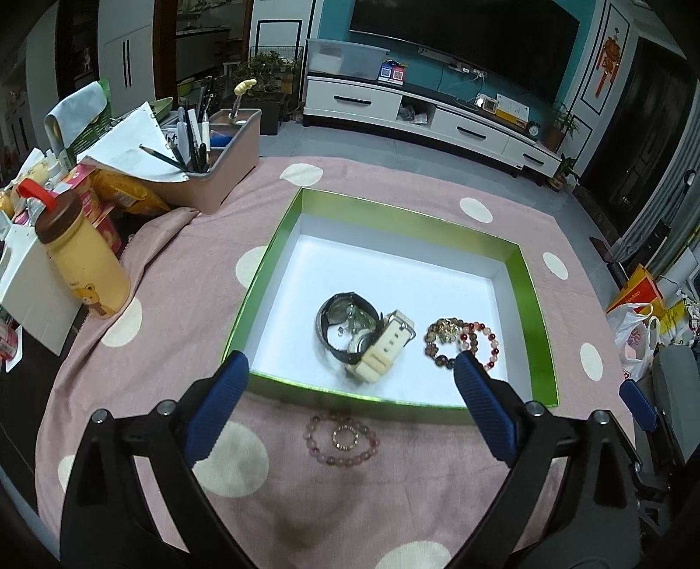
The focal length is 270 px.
How far away from the viewer does the dotted pink cloth at column 393, row 490 sit? [centimeters] Answer in a sentence.
Answer:
The camera is separated from the dotted pink cloth at column 393, row 490 by 17.4 cm.
Estimate how far from the lens point column 160, row 112 is. [centimeters] Answer in a sentence.
Answer:
Measured from the camera, point column 160, row 112 is 29.6 cm away.
Need the farther of the cream-strapped watch at column 385, row 346 and the green box at column 529, row 307 from the camera. Answer in a sentence.
Answer:
Of the cream-strapped watch at column 385, row 346 and the green box at column 529, row 307, the more distant from the viewpoint is the green box.
What's the distance to the dark watch at column 345, row 324 from the camera position? [centimeters] Answer in a sentence.
Answer:
The range from the camera to the dark watch at column 345, row 324 is 26.8 cm.
How far is the dark watch at column 345, row 324 from the green box at column 529, row 307? [centimeters] Answer in a sentence.
Answer:
The straight-line distance between the dark watch at column 345, row 324 and the green box at column 529, row 307 is 20.4 cm.
